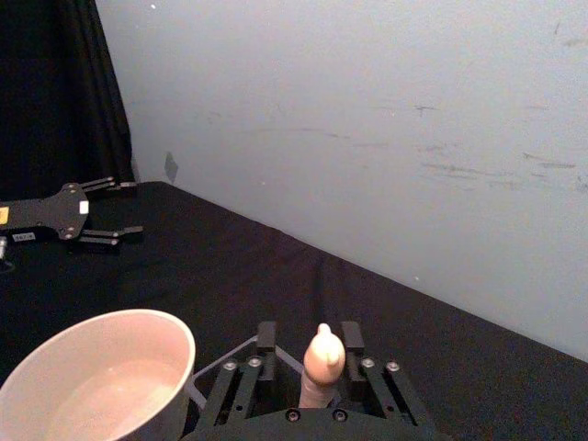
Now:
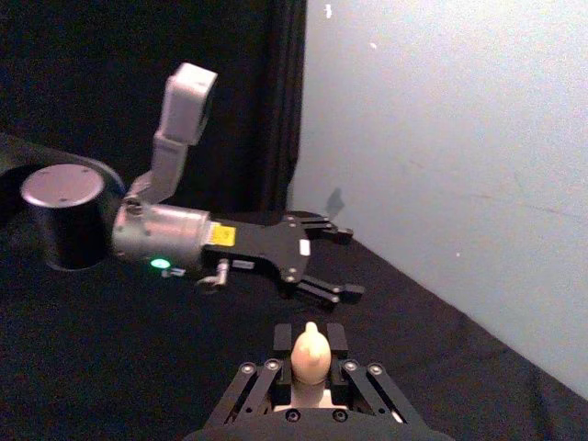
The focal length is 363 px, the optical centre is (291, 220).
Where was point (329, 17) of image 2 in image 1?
out of view
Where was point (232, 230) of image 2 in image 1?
[6, 209]
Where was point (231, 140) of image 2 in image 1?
[50, 127]
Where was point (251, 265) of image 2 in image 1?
[32, 235]
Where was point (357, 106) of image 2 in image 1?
[160, 69]
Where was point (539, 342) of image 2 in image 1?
[326, 234]
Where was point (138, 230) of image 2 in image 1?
out of view
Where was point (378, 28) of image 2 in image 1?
out of view
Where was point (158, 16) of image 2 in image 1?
out of view
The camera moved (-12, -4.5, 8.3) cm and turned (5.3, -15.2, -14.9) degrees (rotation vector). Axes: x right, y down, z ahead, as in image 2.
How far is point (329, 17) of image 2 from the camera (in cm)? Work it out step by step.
Same point in image 1: out of view, so can't triangulate
Depth by eye ≈ 79.7 cm
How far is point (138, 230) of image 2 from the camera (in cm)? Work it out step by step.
Same point in image 1: out of view, so can't triangulate
Depth by eye ≈ 30.7 cm
